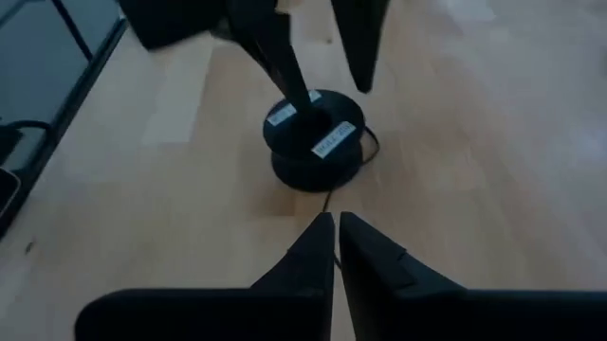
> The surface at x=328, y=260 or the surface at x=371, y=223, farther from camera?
The surface at x=371, y=223, I'd say.
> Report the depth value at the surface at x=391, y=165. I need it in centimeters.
Roughly 22.1 cm from the viewpoint.
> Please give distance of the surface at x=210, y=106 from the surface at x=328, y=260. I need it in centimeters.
My estimate is 23.8 cm.
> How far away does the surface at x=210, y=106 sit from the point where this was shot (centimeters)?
Close to 27.5 cm.
